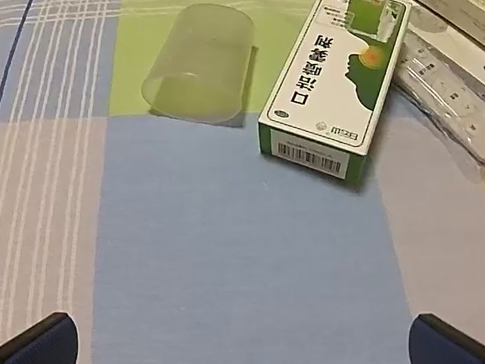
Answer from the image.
Express, in the camera's frame, the shift needed to bring the green-and-white carton at column 335, row 81 to the location of the translucent cup at column 200, row 68: left/right, up/down, forward/back. (in centimetres) -> Left by 6.8 cm / up by 1.2 cm / forward by 2.3 cm.
Is the translucent cup skinnier than 7 cm? Write 1 for yes and 0 for no. -> 1
